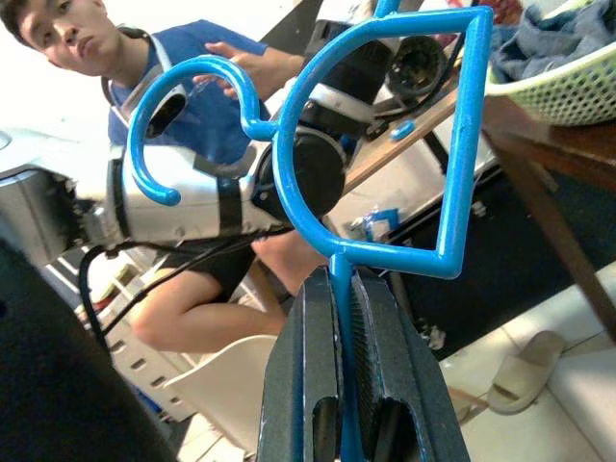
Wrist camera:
(1) How far apart are pixel (x=511, y=73) and pixel (x=521, y=38) in real space, point to point, in centimeters? Just the number.
Solution: 4.5
(2) What is the depth value of pixel (x=374, y=18), in centimeters? Just the number.
Solution: 11.4
(3) Tell me how far into the scene pixel (x=521, y=38) sits, measured from the camera. In centimeters, please. Just the number.
Solution: 47.4
